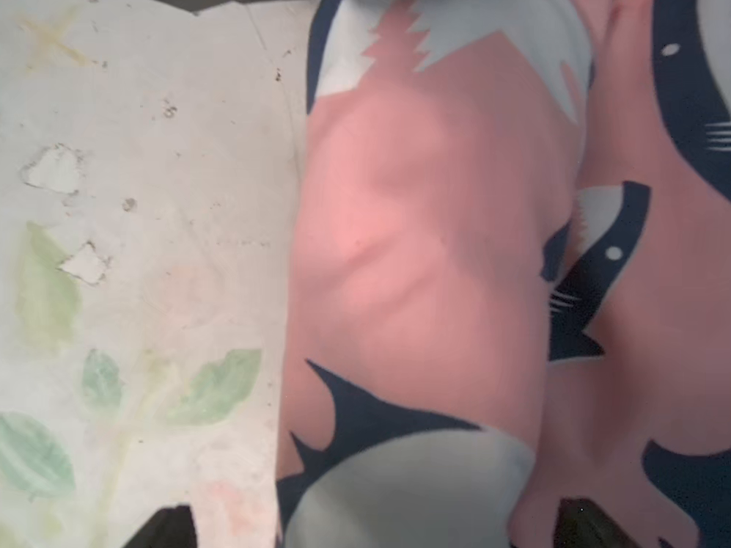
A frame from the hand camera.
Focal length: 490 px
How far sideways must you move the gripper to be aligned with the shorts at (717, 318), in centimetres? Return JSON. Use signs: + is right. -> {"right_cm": 10.9}
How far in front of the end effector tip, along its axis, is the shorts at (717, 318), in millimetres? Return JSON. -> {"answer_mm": 62}
